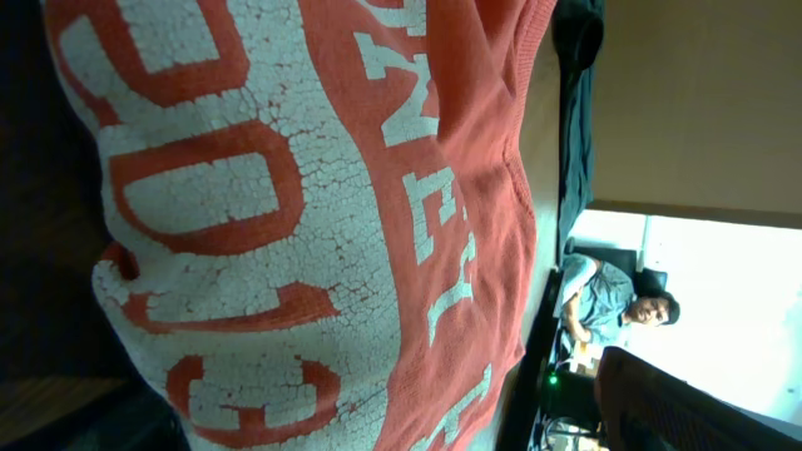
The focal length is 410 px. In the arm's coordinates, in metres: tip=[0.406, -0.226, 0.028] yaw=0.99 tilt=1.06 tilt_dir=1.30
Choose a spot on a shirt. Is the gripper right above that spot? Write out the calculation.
Shirt: pixel (310, 279)
Going straight down, the gripper lands at: (398, 370)
Gap right in the picture ~ -0.023 m
Gap up in the picture ~ 0.028 m
Picture right, in the arm's axes = (cos(yaw), sin(yaw)) = (cos(0.99), sin(0.99)) = (0.549, 0.836)
Picture up, in the arm's axes = (-sin(yaw), cos(yaw)) = (-0.836, 0.549)
Move = gap right * picture right + gap up * picture up = -0.023 * (0.549, 0.836) + 0.028 * (-0.836, 0.549) = (-0.036, -0.004) m
Goal = tip + move = (0.406, -0.226) + (-0.036, -0.004) = (0.370, -0.230) m
Length of the move = sqrt((-0.036)**2 + (-0.004)**2) = 0.036 m
Lined up (within 0.02 m)? 0.036 >= 0.02, so no
